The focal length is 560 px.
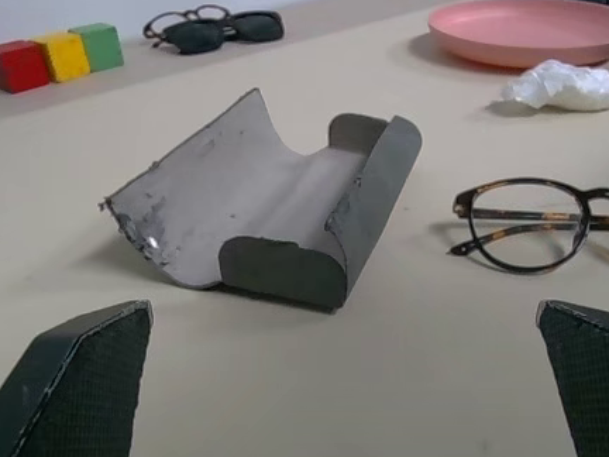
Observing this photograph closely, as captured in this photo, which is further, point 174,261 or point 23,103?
point 23,103

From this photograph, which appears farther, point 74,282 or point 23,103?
point 23,103

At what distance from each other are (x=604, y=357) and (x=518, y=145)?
0.314 m

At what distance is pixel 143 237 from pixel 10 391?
7.84 inches

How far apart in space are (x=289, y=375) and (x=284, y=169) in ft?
0.600

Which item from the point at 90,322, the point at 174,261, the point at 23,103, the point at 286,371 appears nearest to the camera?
the point at 90,322

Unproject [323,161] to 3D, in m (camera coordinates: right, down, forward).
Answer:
(0.012, -0.043, 0.365)

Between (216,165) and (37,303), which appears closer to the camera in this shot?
(37,303)

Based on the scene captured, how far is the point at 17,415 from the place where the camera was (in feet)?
0.196

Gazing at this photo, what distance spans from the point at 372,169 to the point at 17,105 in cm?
41.3

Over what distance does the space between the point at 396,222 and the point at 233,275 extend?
98mm

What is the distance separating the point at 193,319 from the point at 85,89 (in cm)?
40.8

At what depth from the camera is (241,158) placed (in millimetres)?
341

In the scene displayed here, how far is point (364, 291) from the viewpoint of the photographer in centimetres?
24.6

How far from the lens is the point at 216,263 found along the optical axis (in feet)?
0.875

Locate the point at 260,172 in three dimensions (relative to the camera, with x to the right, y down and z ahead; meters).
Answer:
(-0.028, -0.035, 0.352)

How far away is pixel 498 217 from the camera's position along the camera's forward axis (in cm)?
28.1

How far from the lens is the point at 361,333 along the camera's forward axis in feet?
0.729

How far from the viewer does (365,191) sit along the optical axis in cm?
25.5

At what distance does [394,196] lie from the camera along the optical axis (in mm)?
284

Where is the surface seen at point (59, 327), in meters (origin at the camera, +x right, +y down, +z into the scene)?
(-0.035, 0.014, 0.078)

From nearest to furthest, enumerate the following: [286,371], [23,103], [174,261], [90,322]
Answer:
[90,322]
[286,371]
[174,261]
[23,103]

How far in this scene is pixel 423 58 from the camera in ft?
1.838
